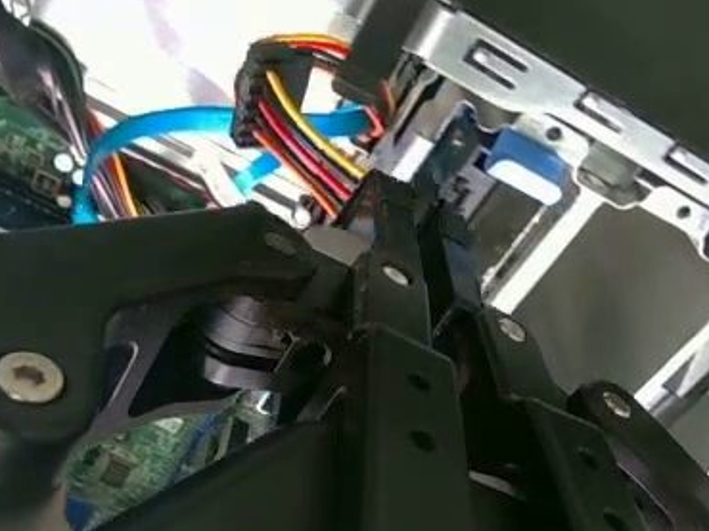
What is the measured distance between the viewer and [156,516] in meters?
0.070

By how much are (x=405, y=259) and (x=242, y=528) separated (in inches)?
2.65

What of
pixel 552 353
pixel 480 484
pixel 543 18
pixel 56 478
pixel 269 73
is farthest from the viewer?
pixel 552 353

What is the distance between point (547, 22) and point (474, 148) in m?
0.041

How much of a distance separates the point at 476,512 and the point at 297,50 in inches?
4.92

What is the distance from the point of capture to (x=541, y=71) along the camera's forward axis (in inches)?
5.70

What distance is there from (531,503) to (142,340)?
0.053 m

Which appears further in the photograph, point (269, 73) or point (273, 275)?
point (269, 73)

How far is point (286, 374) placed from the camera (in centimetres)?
11.4

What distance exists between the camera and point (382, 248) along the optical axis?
13.1cm

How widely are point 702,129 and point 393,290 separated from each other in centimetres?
7.1

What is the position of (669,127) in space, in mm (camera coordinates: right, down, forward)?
(60, -26, 144)

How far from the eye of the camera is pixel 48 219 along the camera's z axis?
0.330 metres

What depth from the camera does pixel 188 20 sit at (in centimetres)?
31.4

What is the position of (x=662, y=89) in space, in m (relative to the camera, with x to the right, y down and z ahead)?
(0.057, -0.033, 0.140)

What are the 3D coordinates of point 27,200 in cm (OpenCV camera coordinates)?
(-14.3, -2.9, 33.2)

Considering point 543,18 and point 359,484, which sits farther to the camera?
point 543,18

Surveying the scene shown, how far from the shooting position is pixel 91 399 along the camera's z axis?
74 millimetres

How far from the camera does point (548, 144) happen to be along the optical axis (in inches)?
6.45

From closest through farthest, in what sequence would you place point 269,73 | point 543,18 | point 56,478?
1. point 56,478
2. point 543,18
3. point 269,73

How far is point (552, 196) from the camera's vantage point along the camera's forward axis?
0.165 meters

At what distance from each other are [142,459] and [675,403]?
12.58 inches

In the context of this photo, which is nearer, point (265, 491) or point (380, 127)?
point (265, 491)
